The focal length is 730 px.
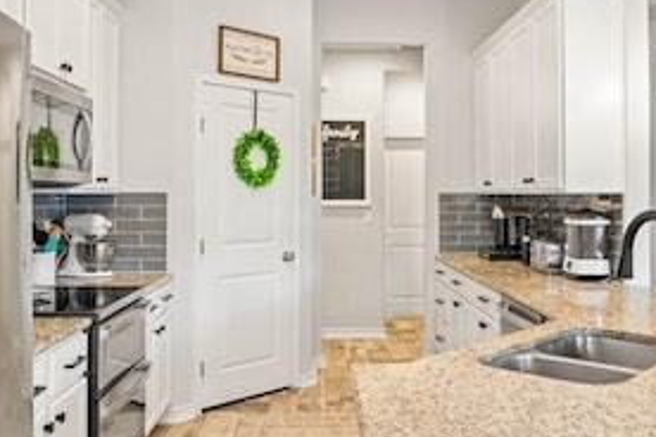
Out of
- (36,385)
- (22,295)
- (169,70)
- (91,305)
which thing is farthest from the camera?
(169,70)

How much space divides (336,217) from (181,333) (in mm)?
3093

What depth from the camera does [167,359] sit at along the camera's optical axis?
412 centimetres

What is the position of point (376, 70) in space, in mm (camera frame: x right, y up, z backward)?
(494, 1486, -7223)

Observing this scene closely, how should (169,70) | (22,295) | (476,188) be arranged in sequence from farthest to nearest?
(476,188), (169,70), (22,295)

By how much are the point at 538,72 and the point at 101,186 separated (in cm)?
251

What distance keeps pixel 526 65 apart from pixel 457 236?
5.53ft

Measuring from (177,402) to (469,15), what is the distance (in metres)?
3.54

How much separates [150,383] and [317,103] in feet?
8.30

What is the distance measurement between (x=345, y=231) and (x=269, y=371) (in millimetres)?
2566

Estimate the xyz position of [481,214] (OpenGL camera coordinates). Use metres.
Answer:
(1.18, 0.03, -5.55)

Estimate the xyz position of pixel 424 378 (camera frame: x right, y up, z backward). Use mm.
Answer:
(208, -343, -1556)

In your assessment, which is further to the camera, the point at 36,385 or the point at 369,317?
the point at 369,317

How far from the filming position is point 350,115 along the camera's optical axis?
283 inches

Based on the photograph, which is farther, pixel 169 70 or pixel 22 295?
pixel 169 70

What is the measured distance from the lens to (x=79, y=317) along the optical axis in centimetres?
258

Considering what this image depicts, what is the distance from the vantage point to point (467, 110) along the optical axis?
5.52m

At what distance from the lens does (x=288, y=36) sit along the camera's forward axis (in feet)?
16.2

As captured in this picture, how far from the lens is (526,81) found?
4224 millimetres

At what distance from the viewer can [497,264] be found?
4.60m

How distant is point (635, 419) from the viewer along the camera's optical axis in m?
1.26

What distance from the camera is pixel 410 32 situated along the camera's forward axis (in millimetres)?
5534

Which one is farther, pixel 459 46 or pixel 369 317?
pixel 369 317
